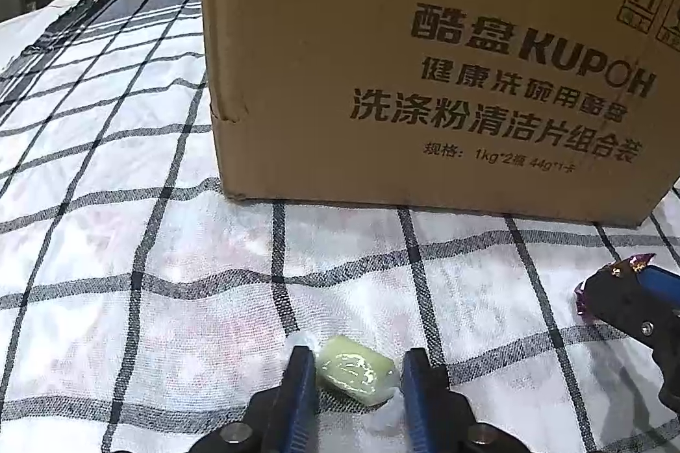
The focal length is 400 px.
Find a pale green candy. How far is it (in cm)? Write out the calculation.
Location: (350, 366)
Endpoints: (319, 353), (393, 390)
Span in the image = √((393 - 319)² + (390 - 353)²) = 83 px
Physical span ≈ 2.8 cm
Distance = focal length · physical span / span in the image = 400 · 2.8 / 83 = 13.5 cm
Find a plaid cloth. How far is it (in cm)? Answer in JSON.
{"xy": [69, 296], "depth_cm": 13.5}
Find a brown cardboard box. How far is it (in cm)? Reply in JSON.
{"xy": [433, 23], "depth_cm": 10.8}
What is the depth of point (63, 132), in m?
0.198
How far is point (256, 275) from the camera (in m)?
0.153
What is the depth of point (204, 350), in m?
0.132
